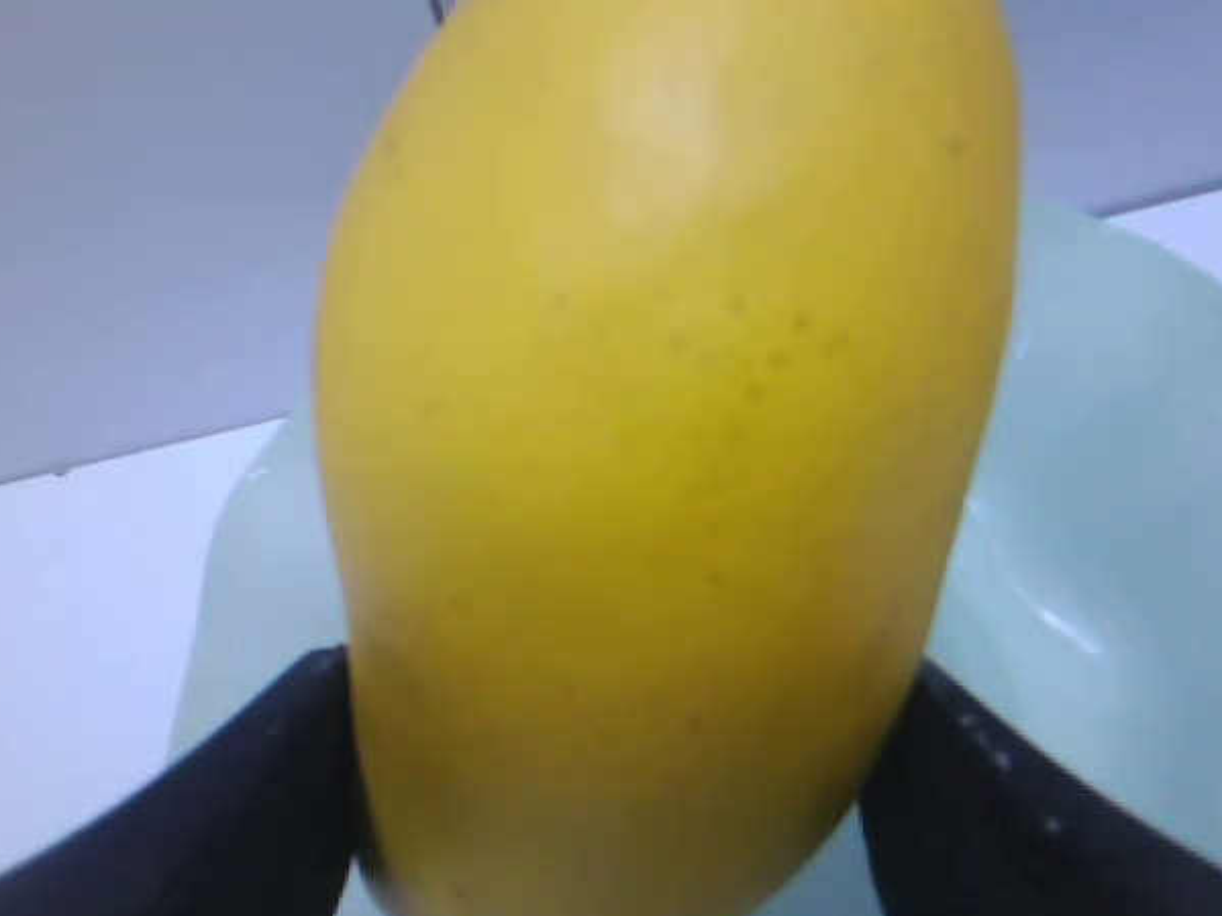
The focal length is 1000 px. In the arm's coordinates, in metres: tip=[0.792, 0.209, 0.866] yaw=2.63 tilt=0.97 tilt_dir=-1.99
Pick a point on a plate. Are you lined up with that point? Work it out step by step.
Plate: pixel (1098, 531)
Spot straight below the gripper: (610, 749)
Gap right in the image: about 0.093 m
Gap up in the image: about 0.066 m
Image right, in the arm's axes = (cos(yaw), sin(yaw)) = (cos(2.63), sin(2.63)) = (-0.872, 0.490)
Image up, in the arm's axes = (-sin(yaw), cos(yaw)) = (-0.490, -0.872)
Move = gap right * image right + gap up * image up = 0.093 * (-0.872, 0.490) + 0.066 * (-0.490, -0.872) = (-0.113, -0.012) m
Target = tip + move = (0.792, 0.209) + (-0.113, -0.012) = (0.679, 0.197) m
Length of the move = sqrt((-0.113)^2 + (-0.012)^2) = 0.114 m
Lined up (within 0.02 m)? 0.114 >= 0.02, so no
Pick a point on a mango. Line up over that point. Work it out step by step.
Mango: pixel (659, 470)
Spot straight below the gripper: (610, 749)
Gap right in the image: about 0.010 m
Gap up in the image: about 0.000 m
Image right, in the arm's axes = (cos(yaw), sin(yaw)) = (cos(2.63), sin(2.63)) = (-0.872, 0.490)
Image up, in the arm's axes = (-sin(yaw), cos(yaw)) = (-0.490, -0.872)
Move = gap right * image right + gap up * image up = 0.010 * (-0.872, 0.490) + 0.000 * (-0.490, -0.872) = (-0.009, 0.005) m
Target = tip + move = (0.792, 0.209) + (-0.009, 0.005) = (0.783, 0.214) m
Length of the move = sqrt((-0.009)^2 + 0.005^2) = 0.010 m
Lined up already (within 0.02 m)? 0.010 < 0.02, so yes
